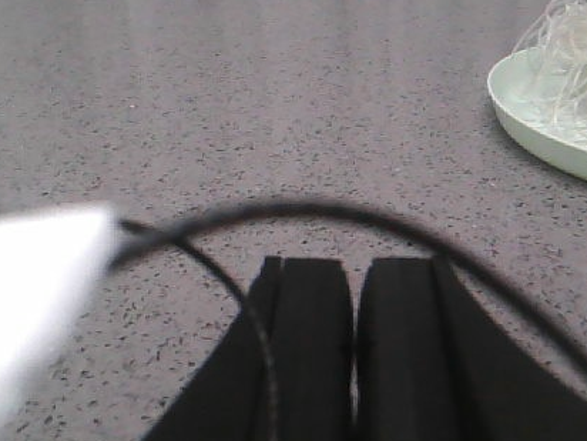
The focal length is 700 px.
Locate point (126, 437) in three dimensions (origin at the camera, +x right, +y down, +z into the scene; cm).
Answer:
(-4.5, 5.8, 20.5)

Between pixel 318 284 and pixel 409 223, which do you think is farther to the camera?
pixel 409 223

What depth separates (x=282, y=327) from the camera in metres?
0.10

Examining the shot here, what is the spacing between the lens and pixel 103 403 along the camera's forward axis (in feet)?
0.71

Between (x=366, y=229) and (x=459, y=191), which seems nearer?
(x=366, y=229)

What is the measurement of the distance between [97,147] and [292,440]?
311mm

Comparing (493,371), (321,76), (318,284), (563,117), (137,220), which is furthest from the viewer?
(321,76)

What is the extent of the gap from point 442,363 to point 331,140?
28.0 cm

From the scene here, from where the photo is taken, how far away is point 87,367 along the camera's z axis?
0.750ft

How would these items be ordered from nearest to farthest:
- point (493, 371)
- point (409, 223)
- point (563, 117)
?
1. point (493, 371)
2. point (409, 223)
3. point (563, 117)

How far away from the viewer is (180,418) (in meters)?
0.08

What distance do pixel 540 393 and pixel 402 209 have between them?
0.23 m

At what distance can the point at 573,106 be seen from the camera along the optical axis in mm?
355

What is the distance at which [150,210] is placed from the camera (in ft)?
1.01

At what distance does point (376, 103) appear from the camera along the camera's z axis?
0.41 metres

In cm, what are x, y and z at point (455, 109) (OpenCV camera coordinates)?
(9.4, -6.4, 39.6)

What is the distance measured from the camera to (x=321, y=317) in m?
0.10

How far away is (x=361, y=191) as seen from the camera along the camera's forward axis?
31.6 centimetres

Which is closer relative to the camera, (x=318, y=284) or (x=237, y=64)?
(x=318, y=284)

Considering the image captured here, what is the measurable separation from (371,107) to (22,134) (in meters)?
0.19

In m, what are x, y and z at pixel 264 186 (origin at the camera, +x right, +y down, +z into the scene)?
(-0.013, -0.016, 0.324)

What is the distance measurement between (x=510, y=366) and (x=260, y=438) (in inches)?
1.19
